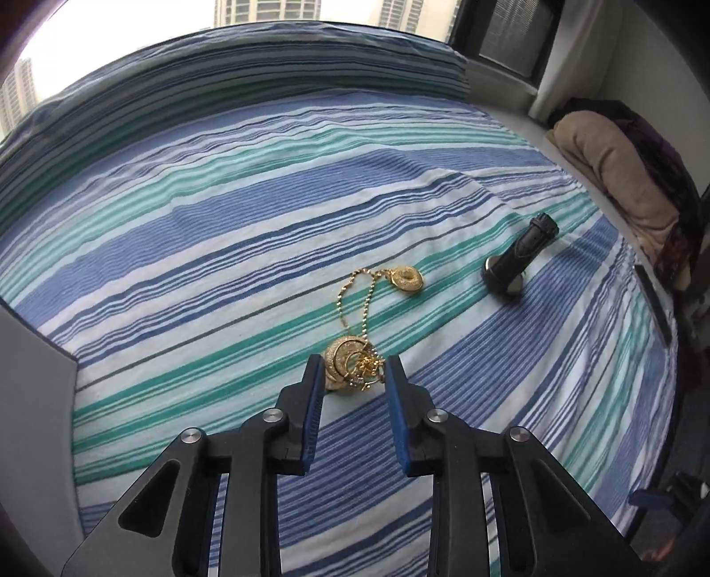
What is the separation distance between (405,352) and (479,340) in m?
0.056

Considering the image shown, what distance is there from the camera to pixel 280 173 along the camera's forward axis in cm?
23.2

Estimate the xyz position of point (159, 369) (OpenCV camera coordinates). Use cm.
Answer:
(-11.4, 4.4, 12.8)

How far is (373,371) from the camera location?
0.123 metres

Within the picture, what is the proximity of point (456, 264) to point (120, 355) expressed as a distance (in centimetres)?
25.0

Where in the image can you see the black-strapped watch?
[516,262]

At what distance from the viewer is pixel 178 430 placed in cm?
11.3

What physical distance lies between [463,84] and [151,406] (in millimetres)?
779

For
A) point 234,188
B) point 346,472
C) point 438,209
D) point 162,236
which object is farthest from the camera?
point 438,209

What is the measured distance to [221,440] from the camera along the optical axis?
0.223 ft

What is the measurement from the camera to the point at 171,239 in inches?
6.93

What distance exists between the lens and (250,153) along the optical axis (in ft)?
0.804

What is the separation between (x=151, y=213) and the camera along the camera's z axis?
0.612ft

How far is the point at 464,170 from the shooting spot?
0.954 ft

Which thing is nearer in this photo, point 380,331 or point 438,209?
point 380,331

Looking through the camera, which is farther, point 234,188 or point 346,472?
point 234,188

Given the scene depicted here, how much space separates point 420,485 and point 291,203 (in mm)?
218

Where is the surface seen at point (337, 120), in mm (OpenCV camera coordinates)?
(-18, -227, 307)
